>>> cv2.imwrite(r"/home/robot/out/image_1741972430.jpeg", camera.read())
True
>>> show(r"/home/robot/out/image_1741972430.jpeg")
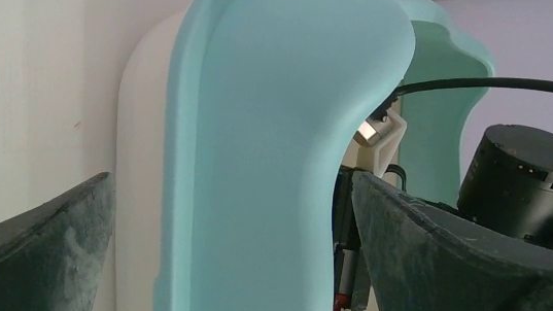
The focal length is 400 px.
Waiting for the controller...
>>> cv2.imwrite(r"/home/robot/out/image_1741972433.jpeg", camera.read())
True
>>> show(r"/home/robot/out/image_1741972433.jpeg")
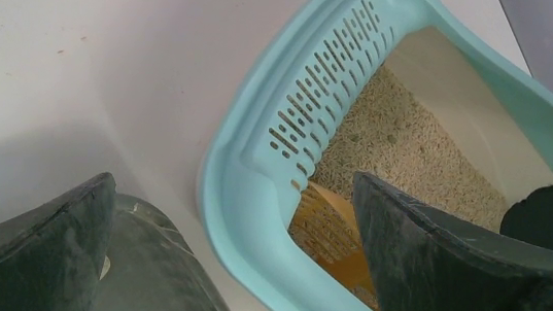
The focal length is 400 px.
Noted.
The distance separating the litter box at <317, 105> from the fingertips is 6.7 in.
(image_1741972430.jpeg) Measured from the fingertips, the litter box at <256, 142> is 1.5 in away.
